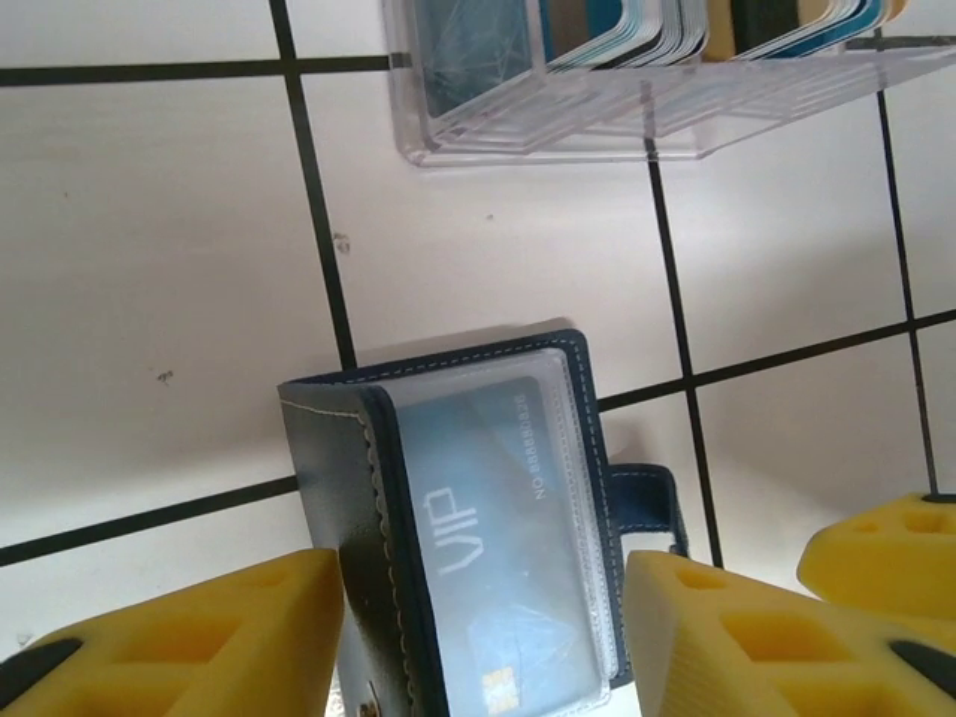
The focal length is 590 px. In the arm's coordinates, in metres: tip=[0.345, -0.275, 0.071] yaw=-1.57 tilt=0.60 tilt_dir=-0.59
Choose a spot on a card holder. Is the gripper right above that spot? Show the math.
Card holder: at (472, 507)
Where the gripper would land: (406, 509)
Error right in the image ≈ 0.017 m
Error up in the image ≈ 0.000 m
Image right, in the arm's axes = (cos(yaw), sin(yaw)) = (cos(-1.57), sin(-1.57)) = (0.001, -1.000)
Image up, in the arm's axes = (-sin(yaw), cos(yaw)) = (1.000, 0.001)
Move = error right × image right + error up × image up = 0.017 × (0.001, -1.000) + 0.000 × (1.000, 0.001) = (0.000, -0.017) m
New position = tip + move = (0.345, -0.275) + (0.000, -0.017) = (0.345, -0.292) m
Distance to move = √(0.000² + (-0.017)²) = 0.017 m
Lined up (within 0.02 m)? 0.017 < 0.02, so yes
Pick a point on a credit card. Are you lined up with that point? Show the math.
Credit card: at (483, 626)
Where the gripper would land: (406, 509)
Error right in the image ≈ 0.019 m
Error up in the image ≈ -0.030 m
Image right, in the arm's axes = (cos(yaw), sin(yaw)) = (cos(-1.57), sin(-1.57)) = (0.001, -1.000)
Image up, in the arm's axes = (-sin(yaw), cos(yaw)) = (1.000, 0.001)
Move = error right × image right + error up × image up = 0.019 × (0.001, -1.000) + (-0.030) × (1.000, 0.001) = (-0.030, -0.019) m
New position = tip + move = (0.345, -0.275) + (-0.030, -0.019) = (0.315, -0.294) m
Distance to move = √((-0.030)² + (-0.019)²) = 0.036 m
Lined up (within 0.02 m)? 0.036 ≥ 0.02, so no
